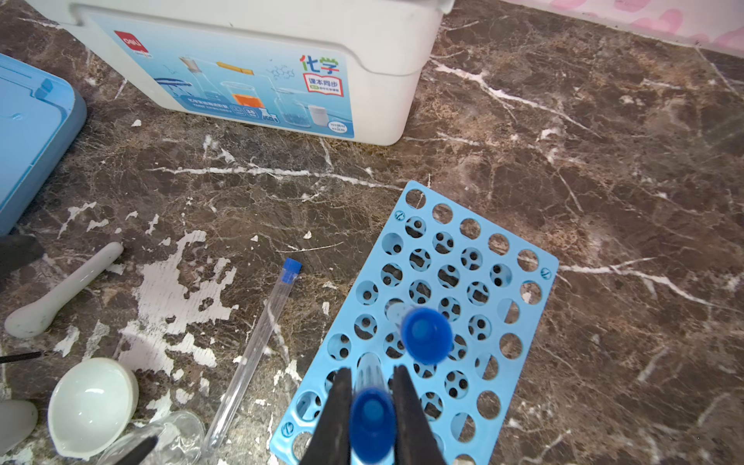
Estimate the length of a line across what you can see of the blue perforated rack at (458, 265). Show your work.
Physical size ≈ 12.7 cm
Edge pixels: (338, 315), (508, 406)
Apparent size = sqrt((508 - 338)^2 + (406 - 315)^2) = 193 px
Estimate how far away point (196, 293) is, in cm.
24.4
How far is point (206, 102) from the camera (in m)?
0.250
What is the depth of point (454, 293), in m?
0.189
